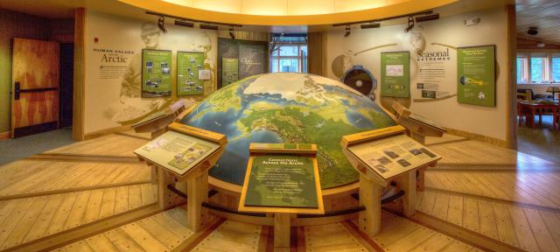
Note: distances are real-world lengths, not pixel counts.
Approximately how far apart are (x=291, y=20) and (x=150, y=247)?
281 inches

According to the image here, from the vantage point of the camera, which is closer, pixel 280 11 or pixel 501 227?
pixel 501 227

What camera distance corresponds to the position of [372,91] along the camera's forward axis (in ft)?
29.1

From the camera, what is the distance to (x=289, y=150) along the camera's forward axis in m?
2.27

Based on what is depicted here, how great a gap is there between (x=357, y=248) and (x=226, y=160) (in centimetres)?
152

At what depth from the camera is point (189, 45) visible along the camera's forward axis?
28.5 ft

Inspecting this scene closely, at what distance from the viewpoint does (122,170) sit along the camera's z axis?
14.6 ft

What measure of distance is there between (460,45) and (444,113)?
166 cm

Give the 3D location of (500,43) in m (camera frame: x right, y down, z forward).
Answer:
(4.49, -1.68, 6.07)

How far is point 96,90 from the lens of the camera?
22.2 ft

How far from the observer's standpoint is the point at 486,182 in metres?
3.97

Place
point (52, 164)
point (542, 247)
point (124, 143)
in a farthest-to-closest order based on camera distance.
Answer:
point (124, 143), point (52, 164), point (542, 247)

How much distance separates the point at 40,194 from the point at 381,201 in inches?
151

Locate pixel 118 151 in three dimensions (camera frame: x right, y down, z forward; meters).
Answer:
(-2.99, 0.48, 5.55)

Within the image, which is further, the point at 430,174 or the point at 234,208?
the point at 430,174

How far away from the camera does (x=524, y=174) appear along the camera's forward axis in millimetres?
4305

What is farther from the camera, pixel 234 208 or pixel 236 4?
pixel 236 4

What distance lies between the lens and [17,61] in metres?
6.67

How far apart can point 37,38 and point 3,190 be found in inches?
217

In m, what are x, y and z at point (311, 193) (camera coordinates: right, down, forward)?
(0.21, 0.46, 2.01)

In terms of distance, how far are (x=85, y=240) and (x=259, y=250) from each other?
148 centimetres

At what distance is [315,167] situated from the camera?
2.21 metres

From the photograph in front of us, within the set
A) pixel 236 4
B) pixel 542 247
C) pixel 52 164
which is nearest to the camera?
pixel 542 247
